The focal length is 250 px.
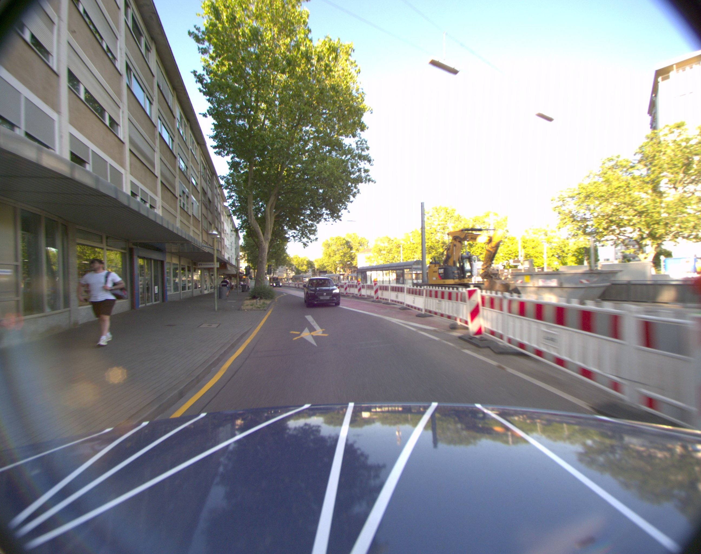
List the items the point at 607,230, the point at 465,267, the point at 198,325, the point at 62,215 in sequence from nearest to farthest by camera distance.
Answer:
the point at 62,215
the point at 198,325
the point at 465,267
the point at 607,230

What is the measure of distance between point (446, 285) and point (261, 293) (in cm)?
1269

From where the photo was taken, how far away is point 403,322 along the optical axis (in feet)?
28.5

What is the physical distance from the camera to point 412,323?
8467 mm

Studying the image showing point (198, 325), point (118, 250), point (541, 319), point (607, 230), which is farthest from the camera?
point (607, 230)

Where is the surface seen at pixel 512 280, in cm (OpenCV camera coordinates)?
(832, 6, 1272)

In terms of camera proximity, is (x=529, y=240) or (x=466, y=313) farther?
(x=529, y=240)

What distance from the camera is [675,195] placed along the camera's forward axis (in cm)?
2859

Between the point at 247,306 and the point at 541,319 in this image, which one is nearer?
the point at 541,319

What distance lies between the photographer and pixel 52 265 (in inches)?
253

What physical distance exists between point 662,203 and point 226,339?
48.9m

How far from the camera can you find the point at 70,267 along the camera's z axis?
7145mm

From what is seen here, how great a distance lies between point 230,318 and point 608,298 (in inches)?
662

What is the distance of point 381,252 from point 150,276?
231 ft

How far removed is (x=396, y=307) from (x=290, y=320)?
5384 millimetres

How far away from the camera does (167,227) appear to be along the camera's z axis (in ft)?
27.4

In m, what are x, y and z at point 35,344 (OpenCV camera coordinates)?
(-7.30, 1.50, 5.68)

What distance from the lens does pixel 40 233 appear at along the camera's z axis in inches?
233

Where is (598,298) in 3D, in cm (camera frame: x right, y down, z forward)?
(1127, 85, 1122)

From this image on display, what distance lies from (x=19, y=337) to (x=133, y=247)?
23.5 ft

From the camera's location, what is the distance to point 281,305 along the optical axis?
15878 millimetres

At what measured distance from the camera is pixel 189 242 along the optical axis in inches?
439

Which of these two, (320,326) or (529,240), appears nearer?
(320,326)
